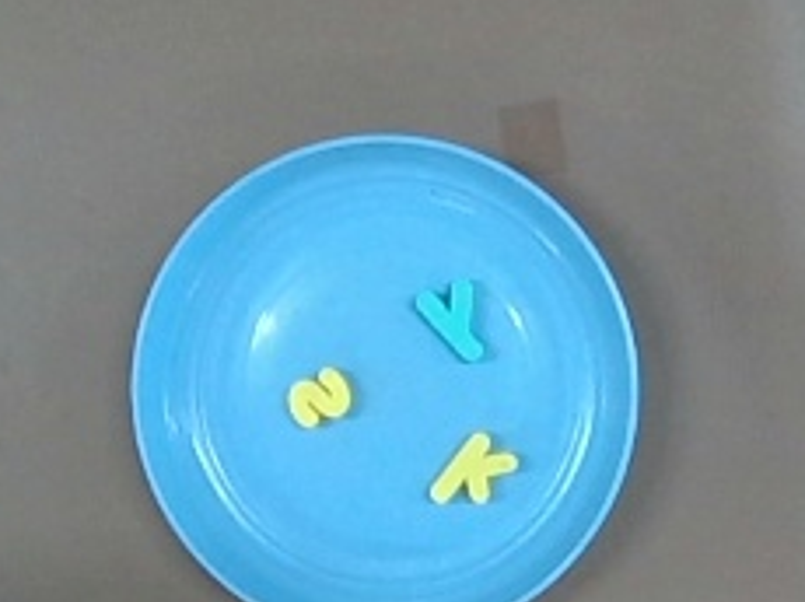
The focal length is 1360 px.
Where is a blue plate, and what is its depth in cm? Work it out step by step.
Location: (383, 334)
Endpoints: (134, 390), (638, 390)
Span in the image = 638 - 134 = 504 px
Real span ≈ 19.7 cm
Depth = focal length · real span / span in the image = 1360 · 19.7 / 504 = 53.2 cm
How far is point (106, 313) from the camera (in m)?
0.557
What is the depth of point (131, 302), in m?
0.556
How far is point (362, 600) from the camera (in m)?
0.543
